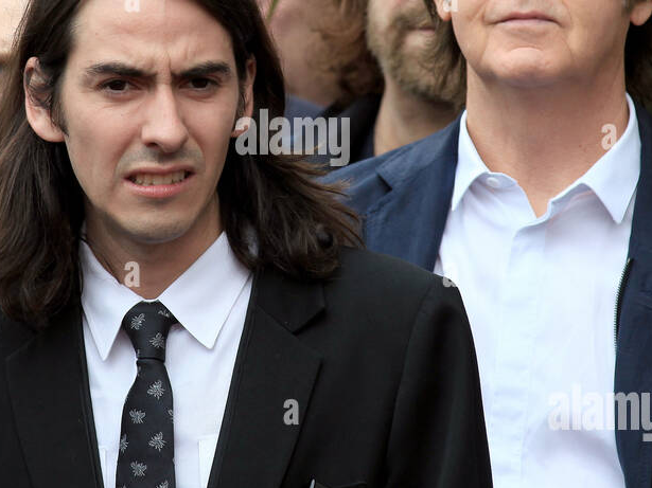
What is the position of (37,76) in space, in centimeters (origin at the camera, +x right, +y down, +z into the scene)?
(-54, -31, 330)

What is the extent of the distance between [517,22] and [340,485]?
1.14 metres

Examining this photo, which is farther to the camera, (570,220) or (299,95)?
(299,95)

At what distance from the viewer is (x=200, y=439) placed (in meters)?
3.06

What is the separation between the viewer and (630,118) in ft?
12.6

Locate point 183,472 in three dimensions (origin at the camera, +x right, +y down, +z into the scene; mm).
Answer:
(-241, 388, 3037)

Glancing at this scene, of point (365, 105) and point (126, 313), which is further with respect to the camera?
point (365, 105)

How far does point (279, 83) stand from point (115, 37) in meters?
0.40

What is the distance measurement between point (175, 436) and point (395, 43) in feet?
6.02

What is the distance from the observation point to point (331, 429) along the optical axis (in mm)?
3057

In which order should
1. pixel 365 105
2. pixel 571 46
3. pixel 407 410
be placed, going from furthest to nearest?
1. pixel 365 105
2. pixel 571 46
3. pixel 407 410

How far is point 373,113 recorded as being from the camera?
4.99 m

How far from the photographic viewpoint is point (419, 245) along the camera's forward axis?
3747mm

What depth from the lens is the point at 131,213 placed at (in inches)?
123

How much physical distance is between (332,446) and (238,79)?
2.29ft

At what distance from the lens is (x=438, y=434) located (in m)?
3.07

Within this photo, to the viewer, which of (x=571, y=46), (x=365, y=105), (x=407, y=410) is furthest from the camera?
(x=365, y=105)

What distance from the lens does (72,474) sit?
3.04 m

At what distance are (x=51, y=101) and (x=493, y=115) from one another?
3.34 ft

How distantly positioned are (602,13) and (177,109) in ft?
3.44

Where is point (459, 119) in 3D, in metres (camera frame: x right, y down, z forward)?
(0.30, -0.28, 3.98)

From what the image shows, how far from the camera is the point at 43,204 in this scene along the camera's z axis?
10.9ft

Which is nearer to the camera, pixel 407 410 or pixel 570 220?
pixel 407 410
